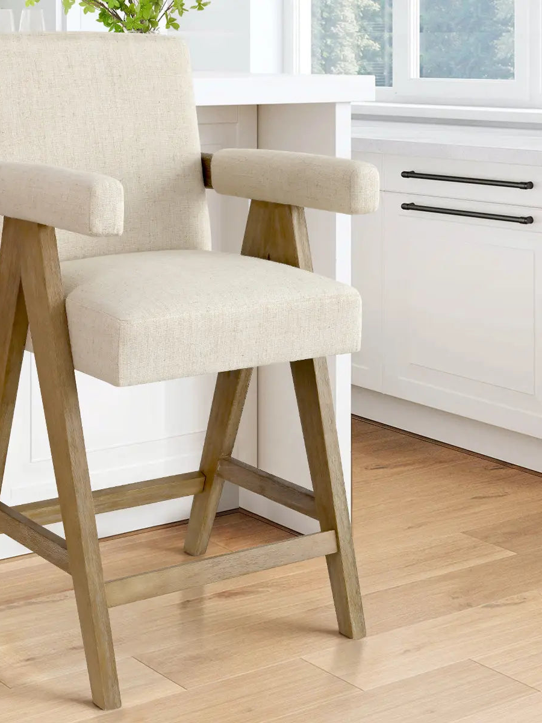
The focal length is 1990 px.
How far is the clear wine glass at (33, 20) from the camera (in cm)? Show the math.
Edges: (18, 29), (45, 29)
True span: about 5.6 cm
Apparent span = 45 - 18 = 27 px
Depth = focal length * true span / apparent span = 1990 * 5.6 / 27 = 412.7 cm
